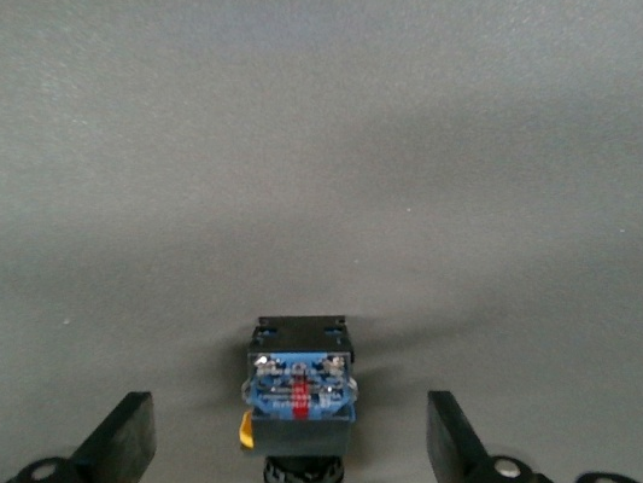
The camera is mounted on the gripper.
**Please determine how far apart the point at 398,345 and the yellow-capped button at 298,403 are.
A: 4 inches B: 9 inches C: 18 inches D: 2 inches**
D

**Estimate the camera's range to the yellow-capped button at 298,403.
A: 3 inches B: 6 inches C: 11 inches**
B

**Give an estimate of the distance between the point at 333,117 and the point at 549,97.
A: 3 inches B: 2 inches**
A

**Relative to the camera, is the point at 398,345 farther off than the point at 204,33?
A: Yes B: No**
A

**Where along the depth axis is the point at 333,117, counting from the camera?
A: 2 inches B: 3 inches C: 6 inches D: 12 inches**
C

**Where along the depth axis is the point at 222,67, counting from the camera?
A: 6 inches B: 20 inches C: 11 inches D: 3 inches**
A

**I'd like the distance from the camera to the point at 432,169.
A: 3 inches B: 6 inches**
B

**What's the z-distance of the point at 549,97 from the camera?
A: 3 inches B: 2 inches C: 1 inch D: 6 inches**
D

